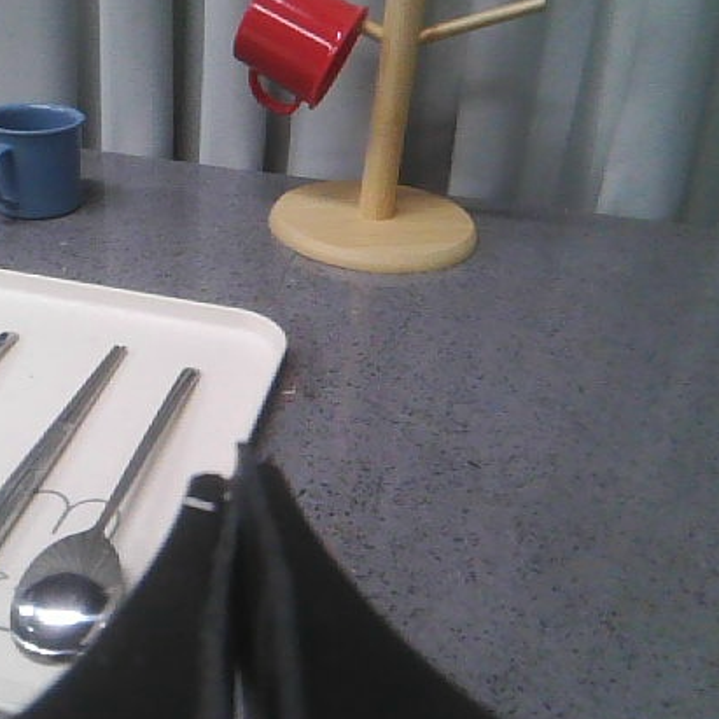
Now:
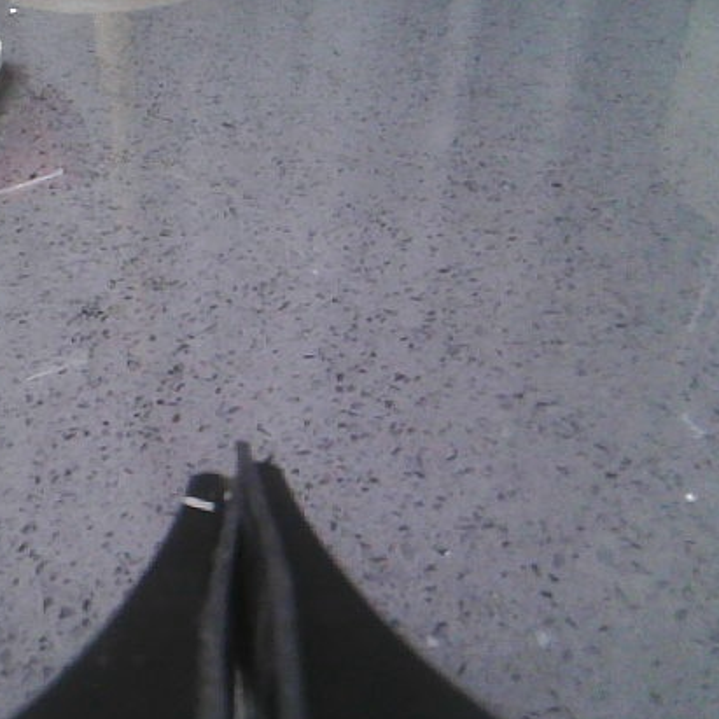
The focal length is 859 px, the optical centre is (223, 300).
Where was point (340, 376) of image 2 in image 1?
out of view
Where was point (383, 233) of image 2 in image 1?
[611, 640]
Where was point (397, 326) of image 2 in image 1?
out of view
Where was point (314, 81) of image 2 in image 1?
[556, 422]
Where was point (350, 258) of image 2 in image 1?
[577, 663]
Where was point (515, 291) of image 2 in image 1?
out of view
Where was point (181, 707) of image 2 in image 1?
on the gripper
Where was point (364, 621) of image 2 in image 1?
on the gripper
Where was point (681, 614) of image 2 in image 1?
out of view
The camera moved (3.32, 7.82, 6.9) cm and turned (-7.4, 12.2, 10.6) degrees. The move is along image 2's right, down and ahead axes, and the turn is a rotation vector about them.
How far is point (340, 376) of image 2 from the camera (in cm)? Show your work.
In image 1: out of view, so can't triangulate
Estimated depth ≈ 21.6 cm
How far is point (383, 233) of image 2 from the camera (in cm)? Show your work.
In image 1: (611, 640)
Lens distortion: small
With the camera's turn undone = (611, 640) rotated by (7.4, -12.2, -10.6) degrees = (438, 446)
Parallax in y = 446 - 233 = 213 px
Pixels from centre = 446 - 300 = 146 px
Depth = (focal length · move down - pixels from centre · move ahead) / parallax = (859 · 7.82 - 146 · 6.9) / 213 = (6717.38 - 1007.4) / 213 = 5709.98 / 213 = 26.8 cm
